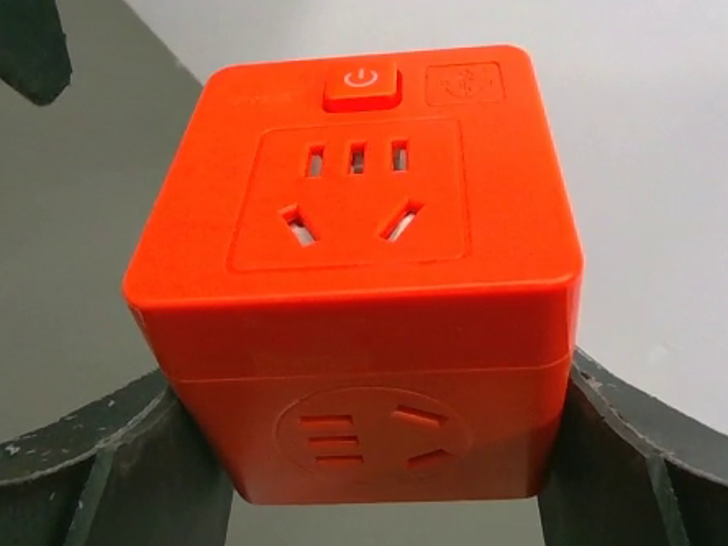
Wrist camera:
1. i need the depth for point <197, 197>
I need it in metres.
0.093 m
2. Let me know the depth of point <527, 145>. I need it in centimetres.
9.1 cm
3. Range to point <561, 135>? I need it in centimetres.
56.6 cm
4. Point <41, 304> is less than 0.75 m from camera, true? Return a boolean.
true
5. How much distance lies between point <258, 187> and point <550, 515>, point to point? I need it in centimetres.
8.2 cm
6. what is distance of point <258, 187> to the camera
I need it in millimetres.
93 mm
